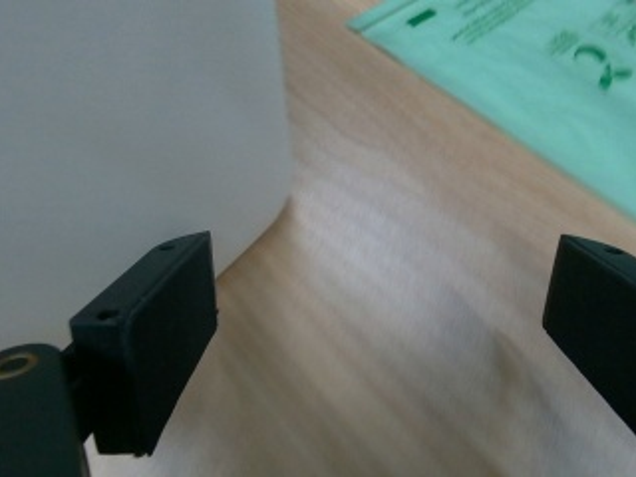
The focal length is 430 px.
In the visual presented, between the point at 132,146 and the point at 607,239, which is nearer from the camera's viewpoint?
the point at 132,146

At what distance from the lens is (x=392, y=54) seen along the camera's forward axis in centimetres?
17.3

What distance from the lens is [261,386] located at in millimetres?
112

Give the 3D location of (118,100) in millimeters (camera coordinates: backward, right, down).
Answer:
(-77, -35, -24)

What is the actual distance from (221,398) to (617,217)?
12.8 cm

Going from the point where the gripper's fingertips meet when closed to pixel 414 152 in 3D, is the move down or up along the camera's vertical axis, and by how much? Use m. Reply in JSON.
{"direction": "up", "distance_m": 0.036}

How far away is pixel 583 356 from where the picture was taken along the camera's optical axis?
0.082 m

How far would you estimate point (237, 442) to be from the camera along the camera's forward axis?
0.349 ft

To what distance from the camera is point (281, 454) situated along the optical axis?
10.4cm

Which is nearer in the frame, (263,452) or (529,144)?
(263,452)

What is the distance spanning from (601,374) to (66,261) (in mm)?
108

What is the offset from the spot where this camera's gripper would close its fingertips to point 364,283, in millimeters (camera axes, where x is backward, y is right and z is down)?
(-13, 0, 7)

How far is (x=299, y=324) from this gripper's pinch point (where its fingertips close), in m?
0.027

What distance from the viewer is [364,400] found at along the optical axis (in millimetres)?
109

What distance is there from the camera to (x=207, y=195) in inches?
3.94

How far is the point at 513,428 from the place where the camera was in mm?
103

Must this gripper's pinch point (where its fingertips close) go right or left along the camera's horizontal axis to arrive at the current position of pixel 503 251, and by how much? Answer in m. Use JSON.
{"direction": "right", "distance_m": 0.042}

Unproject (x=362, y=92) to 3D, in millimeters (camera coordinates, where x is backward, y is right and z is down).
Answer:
(-163, 17, -56)

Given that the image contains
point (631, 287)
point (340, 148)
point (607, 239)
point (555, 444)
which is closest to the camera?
point (631, 287)

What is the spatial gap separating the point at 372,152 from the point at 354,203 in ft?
0.073

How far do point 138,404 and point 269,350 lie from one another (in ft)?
0.175

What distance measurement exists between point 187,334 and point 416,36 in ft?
0.504

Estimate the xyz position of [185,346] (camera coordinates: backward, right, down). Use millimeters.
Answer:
(-83, -25, 20)

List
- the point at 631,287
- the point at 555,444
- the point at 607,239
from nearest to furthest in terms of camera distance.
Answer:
the point at 631,287 < the point at 555,444 < the point at 607,239

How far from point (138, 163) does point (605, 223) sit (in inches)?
5.16

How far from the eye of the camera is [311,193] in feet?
0.465

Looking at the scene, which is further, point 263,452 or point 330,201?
point 330,201
